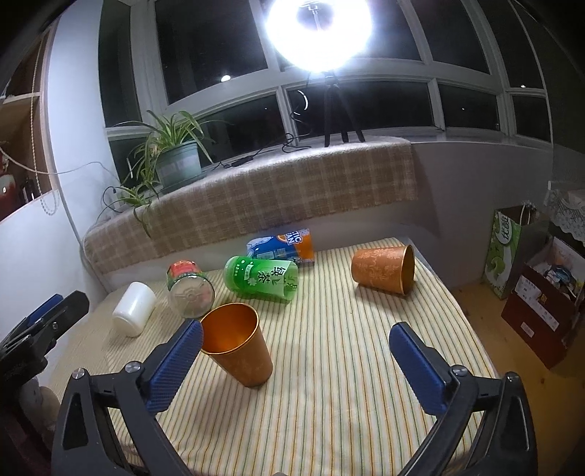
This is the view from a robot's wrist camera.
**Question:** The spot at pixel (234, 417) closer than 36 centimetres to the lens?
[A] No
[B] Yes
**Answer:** [B]

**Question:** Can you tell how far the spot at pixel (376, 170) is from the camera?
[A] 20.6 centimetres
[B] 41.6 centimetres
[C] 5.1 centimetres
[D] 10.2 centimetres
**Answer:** [B]

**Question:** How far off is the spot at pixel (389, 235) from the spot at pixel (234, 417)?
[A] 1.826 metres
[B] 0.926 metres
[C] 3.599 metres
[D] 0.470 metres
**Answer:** [D]

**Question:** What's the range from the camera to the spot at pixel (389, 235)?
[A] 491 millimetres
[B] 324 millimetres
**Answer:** [A]

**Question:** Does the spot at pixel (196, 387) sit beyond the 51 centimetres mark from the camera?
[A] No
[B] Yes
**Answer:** [A]

